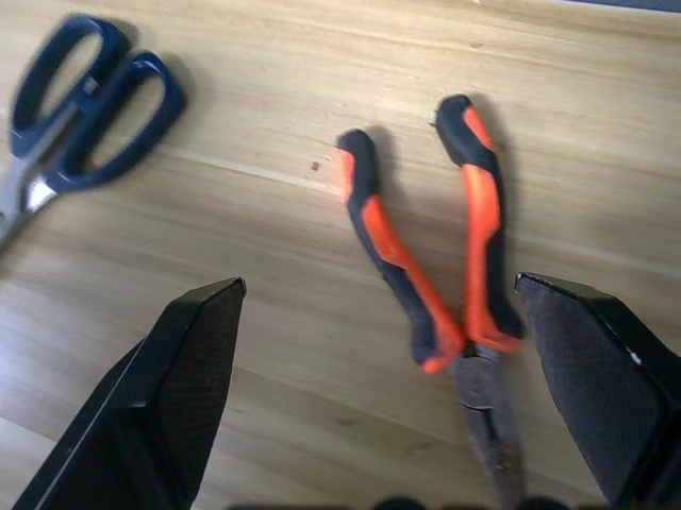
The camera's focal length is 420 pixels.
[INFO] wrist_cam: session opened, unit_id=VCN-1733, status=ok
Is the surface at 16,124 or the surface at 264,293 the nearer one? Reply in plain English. Between the surface at 16,124 and the surface at 264,293, the one closer to the camera is the surface at 264,293.
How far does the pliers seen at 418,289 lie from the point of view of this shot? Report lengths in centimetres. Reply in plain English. The pliers seen at 418,289 is at a depth of 14.6 cm.
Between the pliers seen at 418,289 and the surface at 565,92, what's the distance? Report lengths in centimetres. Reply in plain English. The direct distance between the pliers seen at 418,289 and the surface at 565,92 works out to 9.9 cm.
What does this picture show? It shows orange and black pliers and blue-handled scissors on a wooden surface, seen past the dark fingers of a gripper.
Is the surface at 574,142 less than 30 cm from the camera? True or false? true
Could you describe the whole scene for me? A pair of pliers with orange and black handles lies open on a light wooden surface, between two dark gripper fingers. Dark blue-handled scissors sit at the upper left, partly cut off by the edge of the photo.
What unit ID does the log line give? VCN-1733
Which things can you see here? Pliers, scissors, two gripper fingers and a wooden surface.
